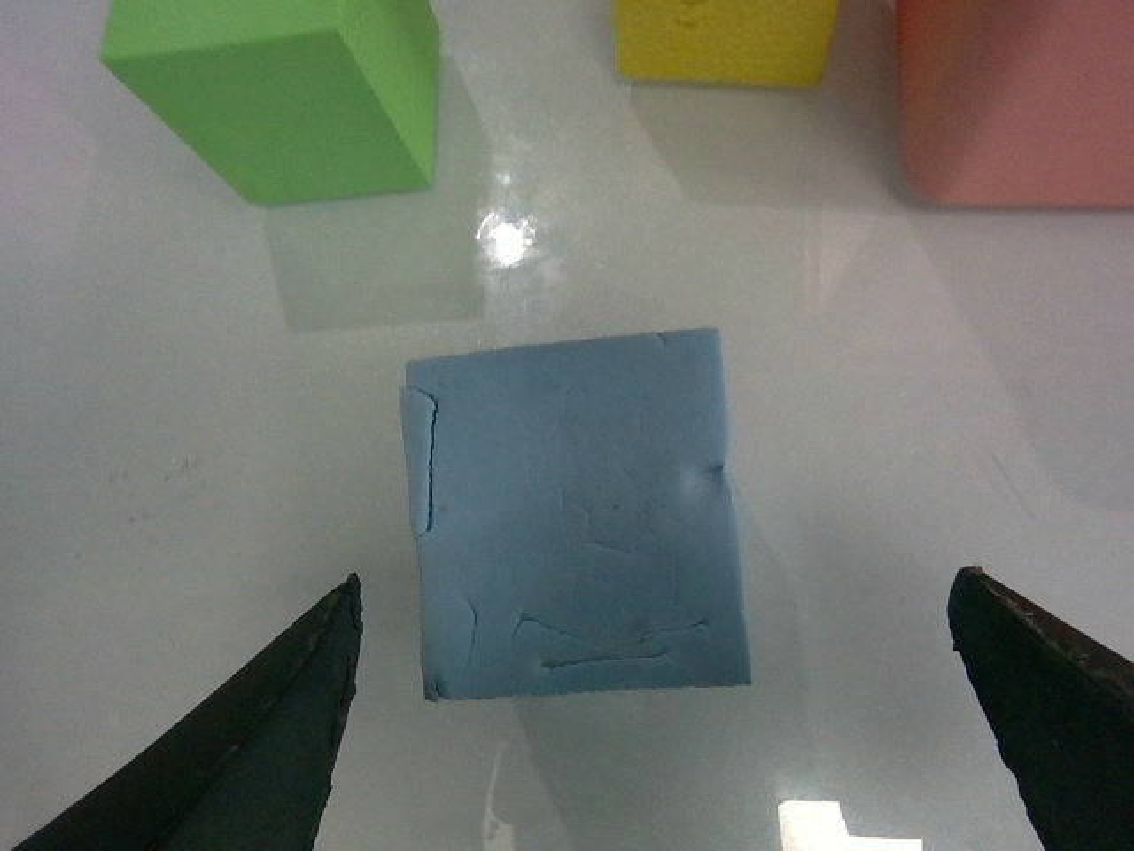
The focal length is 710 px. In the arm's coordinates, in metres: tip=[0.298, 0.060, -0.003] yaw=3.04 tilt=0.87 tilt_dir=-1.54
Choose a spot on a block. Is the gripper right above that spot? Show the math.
Block: pixel (305, 98)
Going straight down, the gripper lands at: (626, 596)
Offset right in the picture ≈ -0.079 m
Offset up in the picture ≈ 0.124 m
Picture right, in the arm's axes = (cos(yaw), sin(yaw)) = (cos(3.04), sin(3.04)) = (-0.995, 0.101)
Picture up, in the arm's axes = (-sin(yaw), cos(yaw)) = (-0.101, -0.995)
Move = offset right × picture right + offset up × picture up = -0.079 × (-0.995, 0.101) + 0.124 × (-0.101, -0.995) = (0.066, -0.131) m
New position = tip + move = (0.298, 0.060) + (0.066, -0.131) = (0.364, -0.071) m
Length of the move = √(0.066² + (-0.131)²) = 0.147 m
Lined up (within 0.02 m)? 0.147 ≥ 0.02, so no
